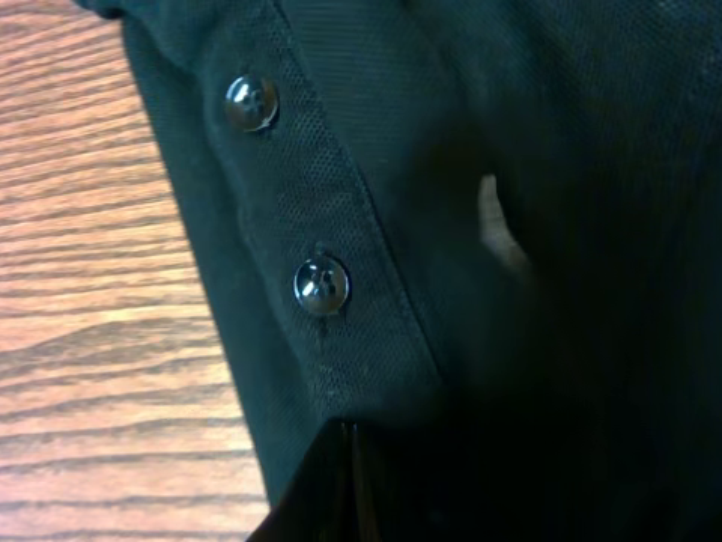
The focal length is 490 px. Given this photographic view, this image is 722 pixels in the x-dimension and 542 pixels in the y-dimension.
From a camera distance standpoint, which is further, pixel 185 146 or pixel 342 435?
pixel 185 146

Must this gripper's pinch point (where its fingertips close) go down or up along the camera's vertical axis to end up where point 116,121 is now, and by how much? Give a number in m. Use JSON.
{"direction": "up", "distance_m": 0.072}

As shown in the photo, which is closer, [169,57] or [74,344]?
[169,57]

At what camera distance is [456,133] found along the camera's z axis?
9.4cm

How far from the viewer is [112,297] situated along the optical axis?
0.126 meters

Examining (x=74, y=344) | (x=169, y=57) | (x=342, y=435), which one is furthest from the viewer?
(x=74, y=344)

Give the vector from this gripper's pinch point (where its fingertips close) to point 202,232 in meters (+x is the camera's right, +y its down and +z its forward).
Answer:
(-0.034, -0.043, 0.019)

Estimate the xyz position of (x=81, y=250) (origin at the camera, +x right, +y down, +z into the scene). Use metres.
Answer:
(-0.074, -0.005, 0.127)

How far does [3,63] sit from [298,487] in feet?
0.453

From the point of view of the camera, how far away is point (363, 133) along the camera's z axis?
0.095m

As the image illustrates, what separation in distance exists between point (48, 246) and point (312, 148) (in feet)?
0.277

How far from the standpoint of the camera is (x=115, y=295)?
0.126m

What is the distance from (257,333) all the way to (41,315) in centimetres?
7.1

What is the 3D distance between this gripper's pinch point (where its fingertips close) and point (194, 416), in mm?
48

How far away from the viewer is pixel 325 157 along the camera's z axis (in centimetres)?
9.7

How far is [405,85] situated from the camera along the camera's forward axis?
3.69 inches

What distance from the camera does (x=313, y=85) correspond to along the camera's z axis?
0.319ft

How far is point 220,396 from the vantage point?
0.120 meters

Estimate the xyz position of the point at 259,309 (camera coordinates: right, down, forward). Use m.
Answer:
(-0.023, 0.009, 0.109)

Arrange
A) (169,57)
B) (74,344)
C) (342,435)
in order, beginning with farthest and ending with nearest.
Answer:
(74,344), (169,57), (342,435)

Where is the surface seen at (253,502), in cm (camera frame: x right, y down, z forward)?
(-2.7, 5.8, 12.1)

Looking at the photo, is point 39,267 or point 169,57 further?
point 39,267

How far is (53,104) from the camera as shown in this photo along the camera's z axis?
12.5 cm

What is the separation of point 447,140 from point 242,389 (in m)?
0.070

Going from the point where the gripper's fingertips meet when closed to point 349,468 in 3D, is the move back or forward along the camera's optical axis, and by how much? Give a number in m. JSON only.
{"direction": "back", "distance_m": 0.023}

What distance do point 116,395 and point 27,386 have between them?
32 mm

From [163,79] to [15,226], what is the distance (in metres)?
0.063
